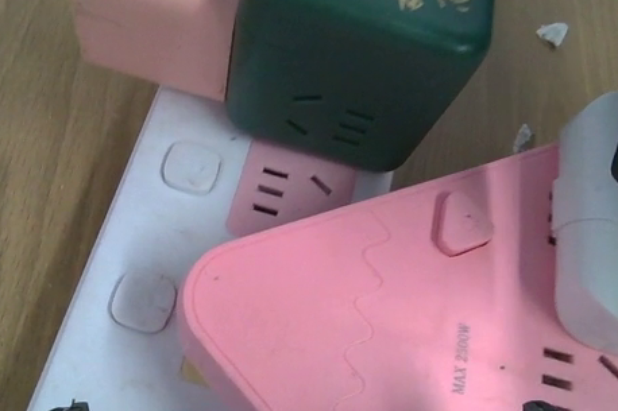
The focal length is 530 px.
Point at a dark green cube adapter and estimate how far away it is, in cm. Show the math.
Pixel: (366, 15)
Endpoints: (235, 29), (486, 49)
Span in the image = sqrt((486 - 235)**2 + (49 - 29)**2) = 252 px
Real span ~ 5.6 cm
Distance = focal length * real span / span in the image = 530 * 5.6 / 252 = 11.8 cm
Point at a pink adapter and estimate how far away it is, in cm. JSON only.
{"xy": [377, 334], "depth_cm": 11.6}
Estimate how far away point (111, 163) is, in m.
0.183
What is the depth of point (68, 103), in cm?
18.7
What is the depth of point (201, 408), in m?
0.132
